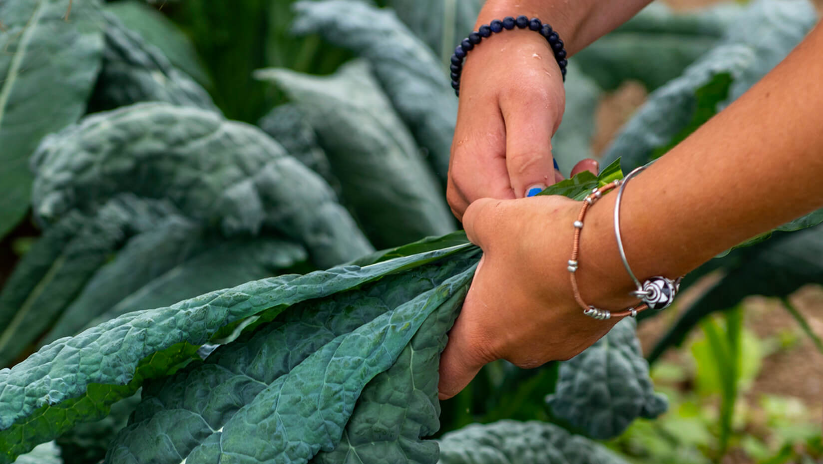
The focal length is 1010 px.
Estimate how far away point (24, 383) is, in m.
0.537
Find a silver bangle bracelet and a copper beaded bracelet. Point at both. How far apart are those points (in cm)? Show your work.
Silver bangle bracelet: at (652, 285), depth ~ 46.2 cm
Copper beaded bracelet: at (645, 290), depth ~ 46.4 cm
Gap in the image plane ~ 0.4 cm
Depth gap = 46.4 - 46.2 = 0.2 cm
Distance = sqrt(gap in the image plane**2 + depth gap**2) = sqrt(0.4**2 + 0.2**2) = 0.4 cm
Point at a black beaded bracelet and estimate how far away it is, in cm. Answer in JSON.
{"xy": [500, 28], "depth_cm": 60.3}
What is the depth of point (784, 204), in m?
0.432
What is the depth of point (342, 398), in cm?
52.0
